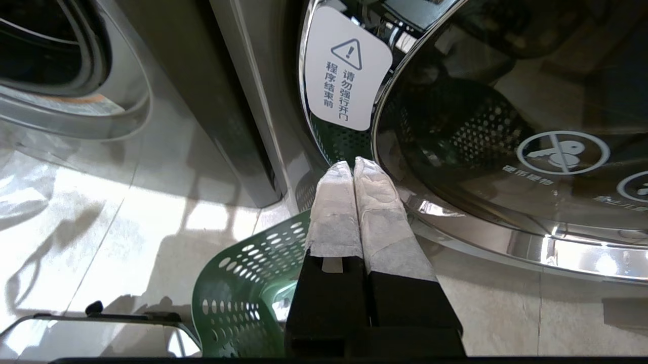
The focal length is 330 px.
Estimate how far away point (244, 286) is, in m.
0.601
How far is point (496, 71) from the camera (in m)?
0.200
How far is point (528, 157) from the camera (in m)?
0.264
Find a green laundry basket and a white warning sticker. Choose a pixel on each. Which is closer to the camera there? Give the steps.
Green laundry basket: pixel (244, 289), depth ≈ 60.4 cm
White warning sticker: pixel (347, 54), depth ≈ 20.9 cm
Compare the depths: 20.9 < 60.4
Closer: white warning sticker
